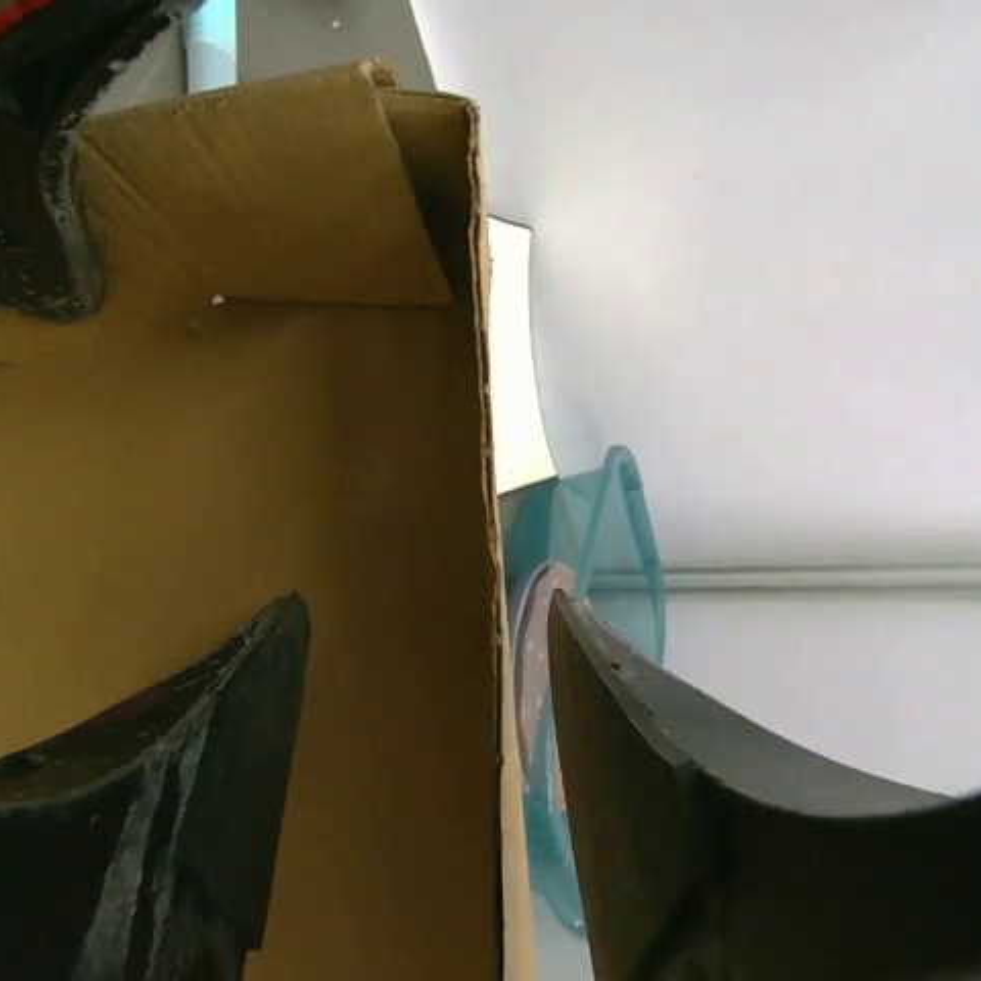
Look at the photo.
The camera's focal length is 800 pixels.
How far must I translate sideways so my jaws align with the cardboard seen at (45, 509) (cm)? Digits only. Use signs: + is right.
-9.1
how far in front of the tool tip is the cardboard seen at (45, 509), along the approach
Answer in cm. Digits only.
3.9
